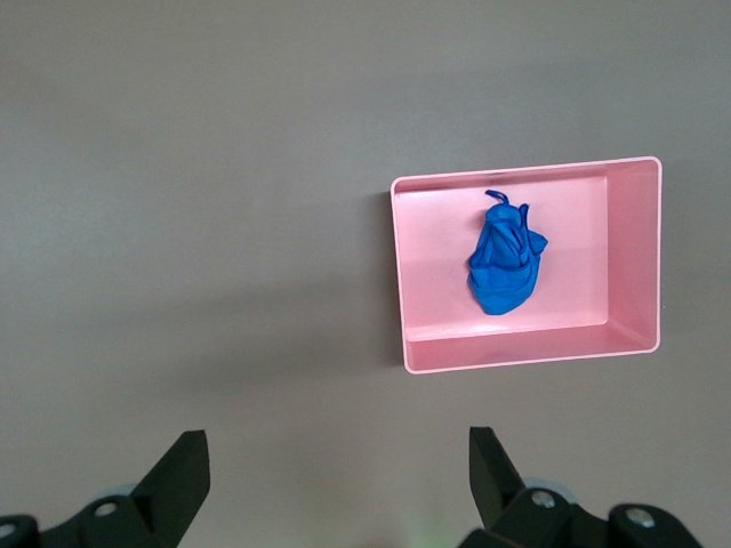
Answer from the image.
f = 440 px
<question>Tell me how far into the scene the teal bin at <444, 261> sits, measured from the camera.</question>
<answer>I can't find the teal bin in this picture.</answer>
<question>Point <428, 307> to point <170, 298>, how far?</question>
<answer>373 mm</answer>
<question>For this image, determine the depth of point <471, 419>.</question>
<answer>669 mm</answer>
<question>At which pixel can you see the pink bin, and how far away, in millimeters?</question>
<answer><636, 263>, 581 mm</answer>
